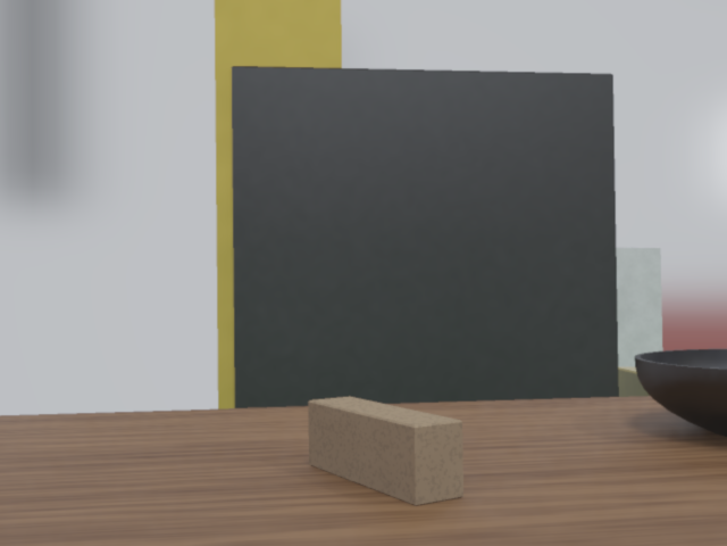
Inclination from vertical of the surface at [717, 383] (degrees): 10 degrees
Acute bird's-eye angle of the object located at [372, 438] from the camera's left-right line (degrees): 58 degrees
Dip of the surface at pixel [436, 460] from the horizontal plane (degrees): 90 degrees
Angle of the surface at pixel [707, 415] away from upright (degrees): 51 degrees
